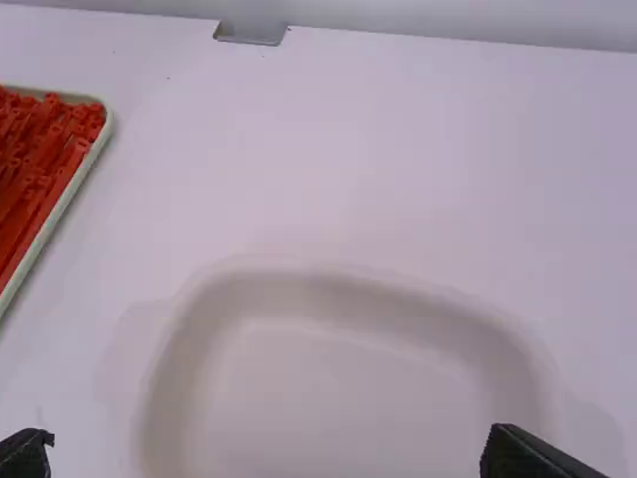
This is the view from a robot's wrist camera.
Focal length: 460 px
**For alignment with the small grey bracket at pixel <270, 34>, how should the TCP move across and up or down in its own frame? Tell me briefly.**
Go 0.2 centimeters to the right and 9.8 centimeters up.

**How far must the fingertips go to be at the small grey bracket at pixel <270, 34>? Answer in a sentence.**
From the fingertips, the distance to the small grey bracket at pixel <270, 34> comes to 41.6 centimeters.

